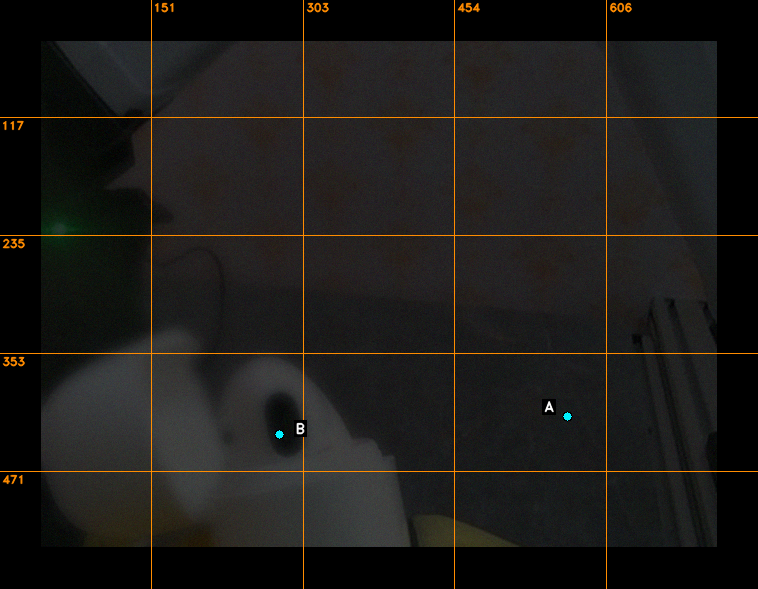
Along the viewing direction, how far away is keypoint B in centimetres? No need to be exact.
around 7 centimeters
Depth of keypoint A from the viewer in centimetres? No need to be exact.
around 52 centimeters
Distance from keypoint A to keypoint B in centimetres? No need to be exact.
around 48 centimeters
